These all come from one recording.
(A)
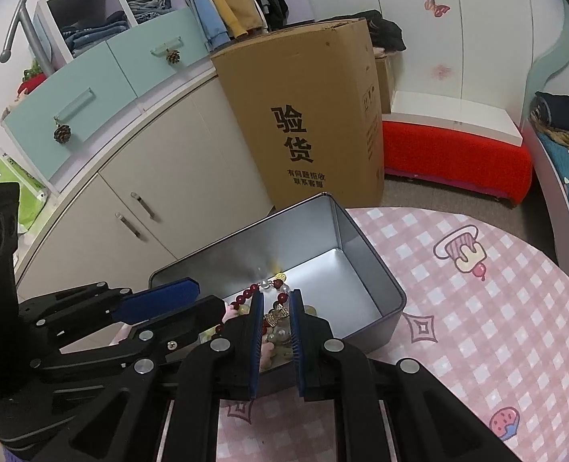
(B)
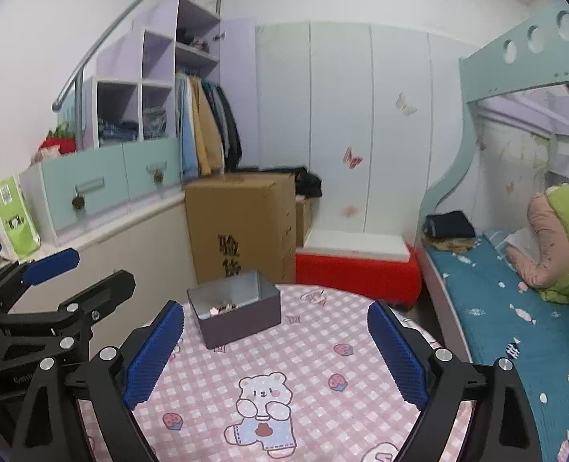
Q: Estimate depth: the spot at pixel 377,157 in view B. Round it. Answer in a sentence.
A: The camera sees the spot at pixel 377,157 in view B at a depth of 146 cm.
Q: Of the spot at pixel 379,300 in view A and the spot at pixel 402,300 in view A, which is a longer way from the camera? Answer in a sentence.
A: For the spot at pixel 379,300 in view A versus the spot at pixel 402,300 in view A, the deeper object is the spot at pixel 379,300 in view A.
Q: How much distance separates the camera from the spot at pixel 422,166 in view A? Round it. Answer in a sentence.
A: Along the camera's viewing axis, the spot at pixel 422,166 in view A is 98 cm out.
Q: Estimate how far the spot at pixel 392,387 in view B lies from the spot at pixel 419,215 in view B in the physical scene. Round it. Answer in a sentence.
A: The estimated distance from the spot at pixel 392,387 in view B to the spot at pixel 419,215 in view B is 146 cm.
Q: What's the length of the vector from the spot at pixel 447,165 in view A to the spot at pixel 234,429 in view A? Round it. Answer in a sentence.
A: The spot at pixel 447,165 in view A and the spot at pixel 234,429 in view A sit about 117 cm from each other.
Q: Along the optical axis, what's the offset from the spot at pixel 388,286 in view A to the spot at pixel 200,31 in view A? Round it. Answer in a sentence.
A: Along the viewing axis, the spot at pixel 200,31 in view A lies beyond the spot at pixel 388,286 in view A by 54 cm.
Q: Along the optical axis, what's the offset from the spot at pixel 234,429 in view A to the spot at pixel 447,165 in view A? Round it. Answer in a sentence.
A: Measured from the camera, the spot at pixel 447,165 in view A sits behind the spot at pixel 234,429 in view A by 77 cm.
